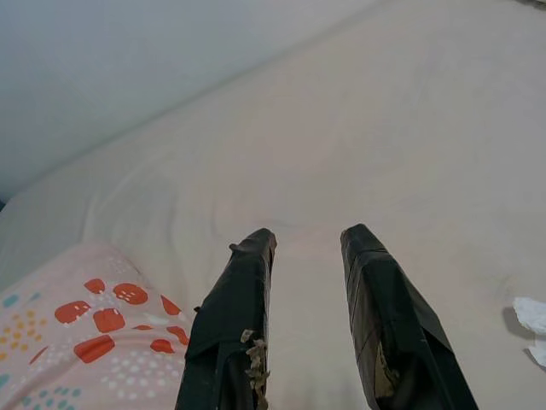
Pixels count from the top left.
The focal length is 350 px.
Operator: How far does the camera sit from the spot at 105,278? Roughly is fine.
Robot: It's about 44 cm away.
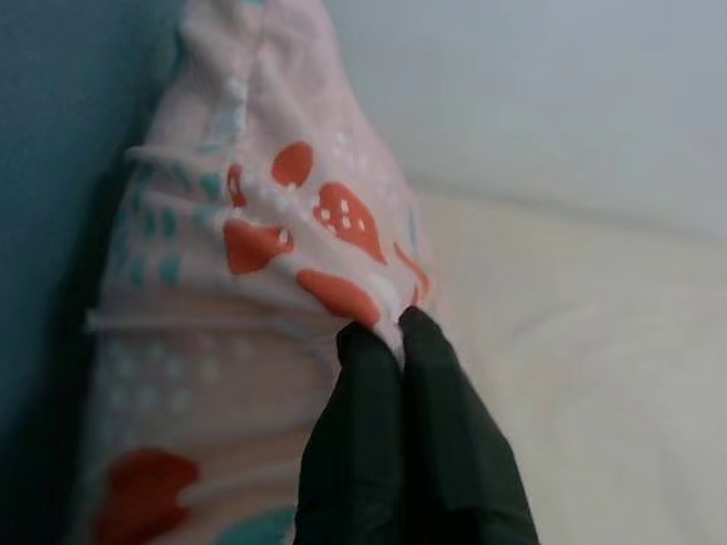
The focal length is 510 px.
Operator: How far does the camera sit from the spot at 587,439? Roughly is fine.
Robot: It's about 57 cm away.
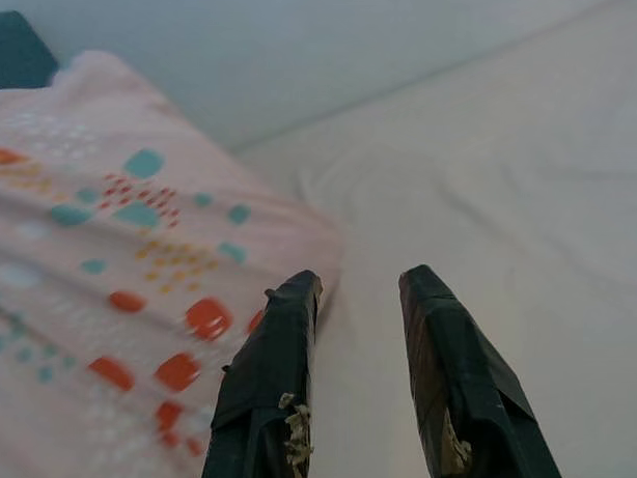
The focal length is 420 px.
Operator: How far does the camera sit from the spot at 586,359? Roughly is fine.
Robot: It's about 38 cm away.
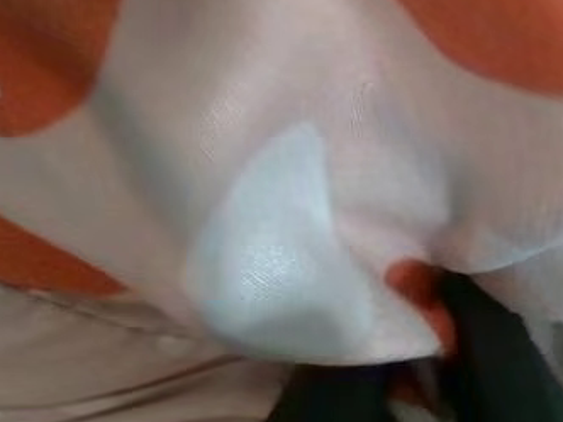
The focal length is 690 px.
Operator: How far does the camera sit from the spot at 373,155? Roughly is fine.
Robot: It's about 7 cm away.
